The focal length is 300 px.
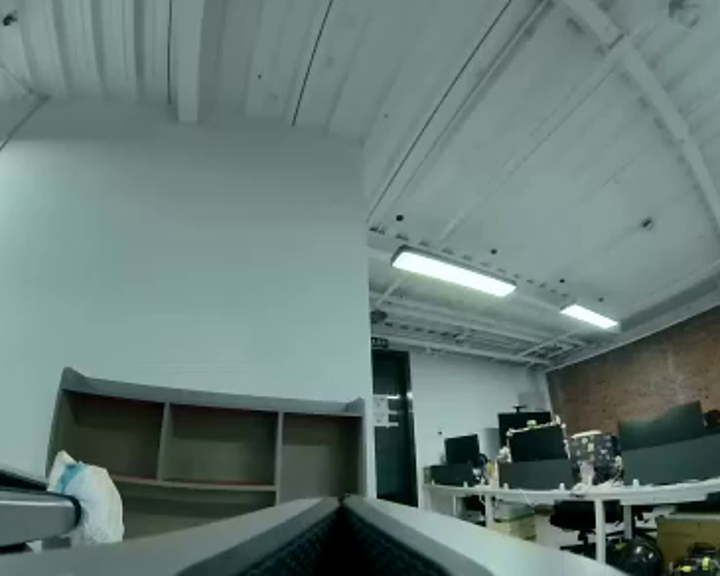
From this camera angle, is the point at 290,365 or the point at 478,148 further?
the point at 478,148

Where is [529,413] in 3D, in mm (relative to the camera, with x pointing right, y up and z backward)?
(2604, -1782, -3893)

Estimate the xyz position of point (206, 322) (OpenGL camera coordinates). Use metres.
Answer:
(-0.519, -0.101, -0.933)

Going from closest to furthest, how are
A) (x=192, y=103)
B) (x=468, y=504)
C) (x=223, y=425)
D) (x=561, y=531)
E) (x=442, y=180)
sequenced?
(x=223, y=425), (x=192, y=103), (x=442, y=180), (x=561, y=531), (x=468, y=504)

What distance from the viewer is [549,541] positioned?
2.173 metres

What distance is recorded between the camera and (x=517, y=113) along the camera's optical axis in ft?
5.429

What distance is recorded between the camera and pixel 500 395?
4.481 meters

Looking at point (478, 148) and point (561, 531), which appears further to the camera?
point (561, 531)

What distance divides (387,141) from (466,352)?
11.132 feet

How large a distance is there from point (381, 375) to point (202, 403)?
11.710 feet

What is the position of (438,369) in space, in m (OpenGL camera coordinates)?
(1.214, -1.212, -4.329)

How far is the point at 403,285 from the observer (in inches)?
124.93

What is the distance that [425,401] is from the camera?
396.8cm

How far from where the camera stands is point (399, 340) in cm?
396.8

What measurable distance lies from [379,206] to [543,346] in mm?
3861

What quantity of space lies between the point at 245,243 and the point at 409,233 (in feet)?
5.497

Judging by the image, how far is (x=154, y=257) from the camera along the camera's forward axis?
981 millimetres

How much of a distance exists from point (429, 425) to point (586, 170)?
3.437 meters

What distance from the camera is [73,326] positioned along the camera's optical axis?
0.748m

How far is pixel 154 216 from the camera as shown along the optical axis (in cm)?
106.9

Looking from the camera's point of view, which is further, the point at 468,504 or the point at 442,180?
the point at 468,504

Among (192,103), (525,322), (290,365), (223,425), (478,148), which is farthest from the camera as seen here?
(525,322)

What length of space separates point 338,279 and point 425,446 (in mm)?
3343
